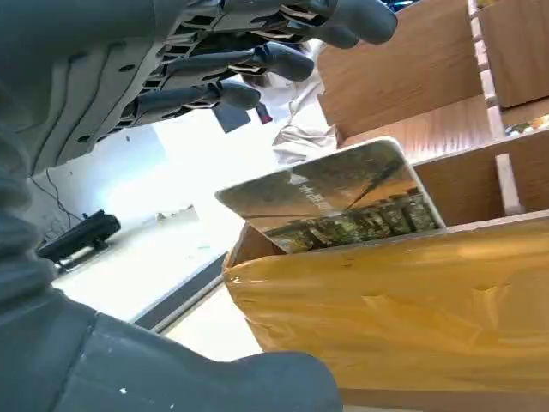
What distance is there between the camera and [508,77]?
0.174 metres

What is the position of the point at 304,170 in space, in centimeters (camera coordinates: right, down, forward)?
(0.8, -0.9, 9.3)

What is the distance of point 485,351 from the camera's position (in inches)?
4.12

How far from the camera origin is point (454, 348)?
109 millimetres

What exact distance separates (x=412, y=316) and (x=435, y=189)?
4.4 centimetres

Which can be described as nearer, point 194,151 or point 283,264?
point 283,264

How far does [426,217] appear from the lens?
3.87 inches

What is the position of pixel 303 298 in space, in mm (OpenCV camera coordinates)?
(10, 32, 128)

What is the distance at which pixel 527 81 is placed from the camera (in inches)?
6.73

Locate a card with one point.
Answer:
[339, 196]

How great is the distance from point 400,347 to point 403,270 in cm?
3.1

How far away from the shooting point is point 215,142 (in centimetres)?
62.5

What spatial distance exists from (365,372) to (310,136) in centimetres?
82.5

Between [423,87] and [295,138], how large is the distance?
711 millimetres

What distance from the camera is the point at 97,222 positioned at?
2.572 ft

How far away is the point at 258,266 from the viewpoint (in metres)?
0.134

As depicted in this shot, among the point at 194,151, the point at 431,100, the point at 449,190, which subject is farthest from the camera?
the point at 194,151

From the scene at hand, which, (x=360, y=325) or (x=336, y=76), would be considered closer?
(x=360, y=325)
